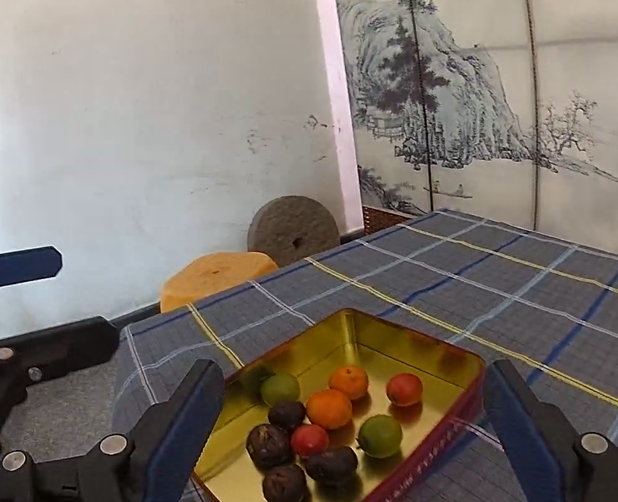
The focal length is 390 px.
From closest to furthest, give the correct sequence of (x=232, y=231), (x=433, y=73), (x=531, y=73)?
(x=531, y=73) → (x=433, y=73) → (x=232, y=231)

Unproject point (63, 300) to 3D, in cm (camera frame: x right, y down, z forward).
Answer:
(-113.1, 21.5, 150.6)

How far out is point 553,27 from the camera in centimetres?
81.6

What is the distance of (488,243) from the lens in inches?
24.65

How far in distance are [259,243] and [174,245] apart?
0.397 m

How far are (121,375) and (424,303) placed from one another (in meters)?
0.408

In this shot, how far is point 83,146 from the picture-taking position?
139.1cm

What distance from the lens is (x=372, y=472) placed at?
0.269 meters

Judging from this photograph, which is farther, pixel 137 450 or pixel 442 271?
pixel 442 271

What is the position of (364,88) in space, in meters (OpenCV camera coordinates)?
(0.246, -0.756, 1.678)

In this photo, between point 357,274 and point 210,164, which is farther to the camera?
point 210,164

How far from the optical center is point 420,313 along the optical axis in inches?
18.50

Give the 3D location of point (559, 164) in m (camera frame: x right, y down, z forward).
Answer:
(0.744, -0.268, 0.968)

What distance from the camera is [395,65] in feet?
4.796

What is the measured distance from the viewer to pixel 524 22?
0.924m

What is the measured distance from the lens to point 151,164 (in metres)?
1.562

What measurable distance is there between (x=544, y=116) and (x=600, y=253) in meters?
0.673

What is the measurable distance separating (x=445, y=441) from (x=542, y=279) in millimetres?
340

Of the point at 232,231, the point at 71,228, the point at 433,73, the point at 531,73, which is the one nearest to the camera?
the point at 531,73

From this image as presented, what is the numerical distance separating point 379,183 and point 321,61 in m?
0.693

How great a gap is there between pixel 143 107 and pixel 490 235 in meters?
1.448

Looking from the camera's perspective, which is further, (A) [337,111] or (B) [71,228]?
(A) [337,111]

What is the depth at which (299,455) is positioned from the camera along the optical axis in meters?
0.285
